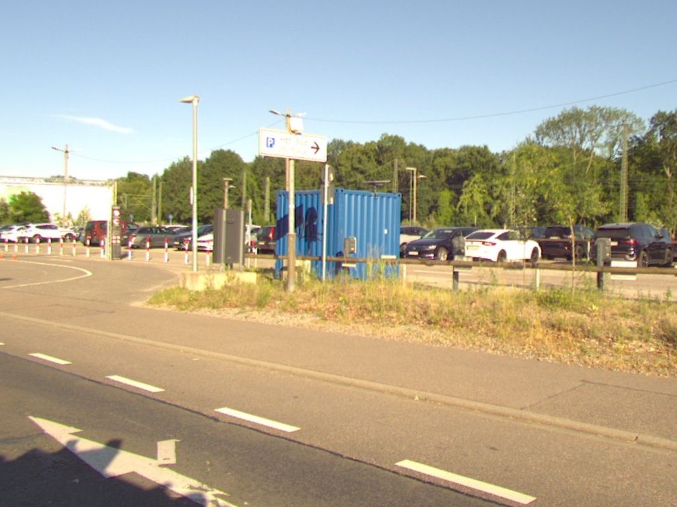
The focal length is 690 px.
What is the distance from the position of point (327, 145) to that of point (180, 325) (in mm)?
4771

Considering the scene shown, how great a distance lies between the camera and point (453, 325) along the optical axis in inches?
382

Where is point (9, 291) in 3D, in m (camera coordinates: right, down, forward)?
(-8.34, 0.91, 18.38)

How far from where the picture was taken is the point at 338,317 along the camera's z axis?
11237 millimetres

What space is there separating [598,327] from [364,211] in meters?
9.10

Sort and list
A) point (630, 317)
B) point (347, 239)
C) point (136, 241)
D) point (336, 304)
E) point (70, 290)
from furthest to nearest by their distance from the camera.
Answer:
1. point (136, 241)
2. point (70, 290)
3. point (347, 239)
4. point (336, 304)
5. point (630, 317)

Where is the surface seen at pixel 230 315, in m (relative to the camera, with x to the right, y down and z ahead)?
(-1.86, 1.04, 12.17)

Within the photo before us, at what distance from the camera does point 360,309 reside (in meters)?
11.5

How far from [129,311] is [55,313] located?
4.71 ft

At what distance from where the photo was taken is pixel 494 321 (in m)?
9.62

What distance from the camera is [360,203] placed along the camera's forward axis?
16840 millimetres

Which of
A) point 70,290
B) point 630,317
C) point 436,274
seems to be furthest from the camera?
point 436,274

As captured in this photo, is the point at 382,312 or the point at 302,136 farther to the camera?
the point at 302,136

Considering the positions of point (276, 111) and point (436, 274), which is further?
point (276, 111)

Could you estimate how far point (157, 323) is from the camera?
1161 cm

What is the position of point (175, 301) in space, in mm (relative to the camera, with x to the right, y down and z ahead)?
(-3301, 937, 14487)

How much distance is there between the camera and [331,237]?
1646 centimetres

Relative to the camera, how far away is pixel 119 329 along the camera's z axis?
36.3ft

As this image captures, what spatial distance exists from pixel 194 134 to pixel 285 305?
6047 mm

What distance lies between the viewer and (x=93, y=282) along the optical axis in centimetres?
2021

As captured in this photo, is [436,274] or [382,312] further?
[436,274]

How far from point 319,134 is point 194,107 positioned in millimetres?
4142

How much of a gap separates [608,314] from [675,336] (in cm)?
107
